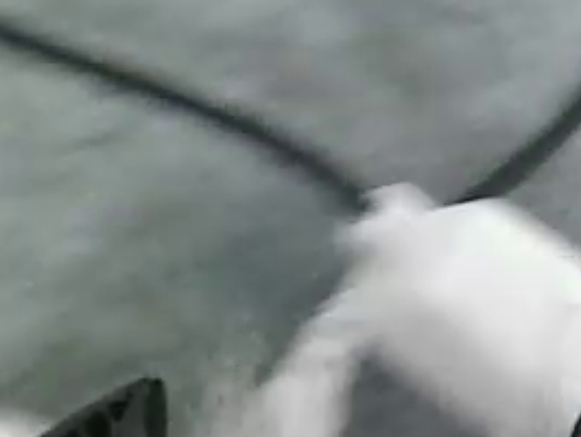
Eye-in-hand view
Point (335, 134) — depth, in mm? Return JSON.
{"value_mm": 188}
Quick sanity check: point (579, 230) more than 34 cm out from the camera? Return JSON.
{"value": false}
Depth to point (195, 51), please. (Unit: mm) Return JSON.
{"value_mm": 180}
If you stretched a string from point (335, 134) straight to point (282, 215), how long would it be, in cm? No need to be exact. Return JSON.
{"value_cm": 2}
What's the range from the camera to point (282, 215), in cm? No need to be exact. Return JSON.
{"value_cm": 18}
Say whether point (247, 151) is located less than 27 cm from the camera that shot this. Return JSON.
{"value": true}
